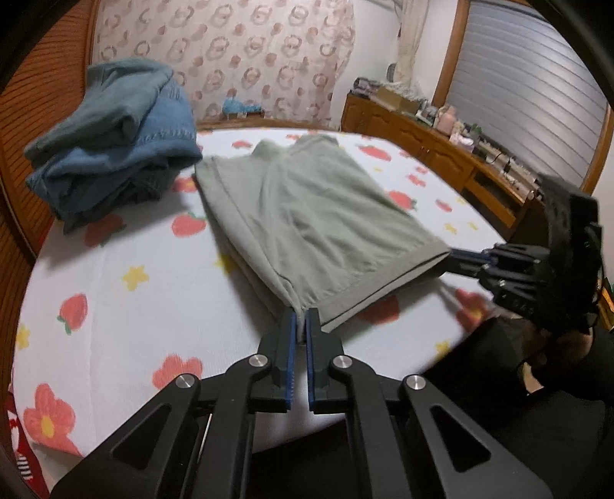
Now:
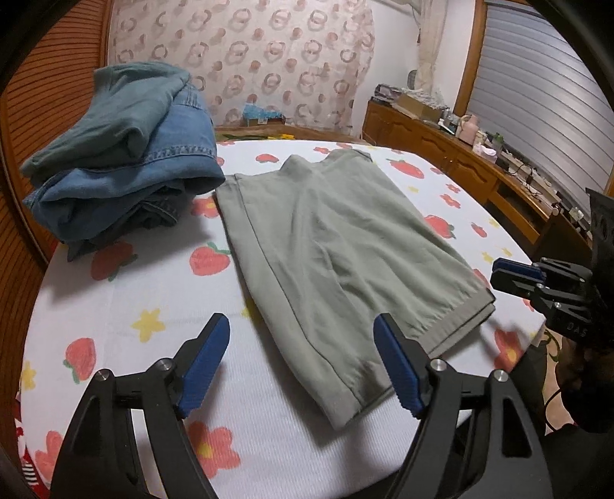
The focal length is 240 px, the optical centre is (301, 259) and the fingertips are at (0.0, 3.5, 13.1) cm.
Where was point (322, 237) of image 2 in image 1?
[286, 201]
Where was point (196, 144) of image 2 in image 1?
[179, 128]
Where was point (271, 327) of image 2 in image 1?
[243, 266]
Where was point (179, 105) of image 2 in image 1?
[164, 97]
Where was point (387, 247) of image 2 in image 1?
[344, 212]
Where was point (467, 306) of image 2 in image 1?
[424, 251]
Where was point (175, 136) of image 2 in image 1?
[161, 122]
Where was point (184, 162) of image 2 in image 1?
[169, 143]
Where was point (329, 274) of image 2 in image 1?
[291, 228]
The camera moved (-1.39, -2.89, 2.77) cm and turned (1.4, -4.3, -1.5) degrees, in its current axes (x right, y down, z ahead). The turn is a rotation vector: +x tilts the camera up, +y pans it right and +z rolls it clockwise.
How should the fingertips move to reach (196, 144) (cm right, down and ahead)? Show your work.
Same point in image 1: (179, 128)
Lens distortion: too large to triangulate
Estimated depth: about 15.9 cm
Right of the camera: about -8.3 cm
Down from the camera: about -9.0 cm
From the fingertips = (right, down, depth) - fingertips = (-8.3, -9.0, 15.9) - (0.0, 3.5, 13.1) = (-8.3, -12.5, 2.8) cm
Would the fingertips close on that exact spot? no
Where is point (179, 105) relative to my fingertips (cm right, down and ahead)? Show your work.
Same point in image 1: (164, 97)
Lens distortion: too large to triangulate
Estimated depth: about 17.0 cm
Right of the camera: about -11.6 cm
Down from the camera: about -14.6 cm
From the fingertips = (right, down, depth) - fingertips = (-11.6, -14.6, 17.0) - (0.0, 3.5, 13.1) = (-11.6, -18.1, 3.9) cm
Would the fingertips close on that exact spot? no
